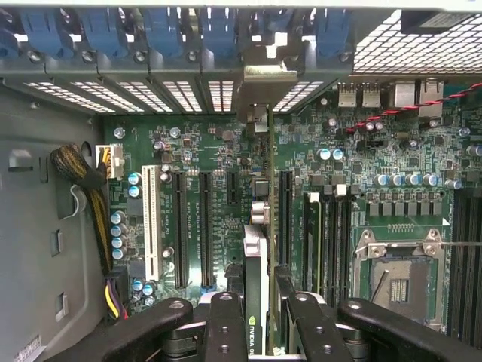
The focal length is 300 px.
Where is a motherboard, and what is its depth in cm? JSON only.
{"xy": [367, 191], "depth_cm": 23.6}
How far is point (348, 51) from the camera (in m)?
0.12
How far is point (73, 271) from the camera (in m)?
0.19
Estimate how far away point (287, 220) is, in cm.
23.1
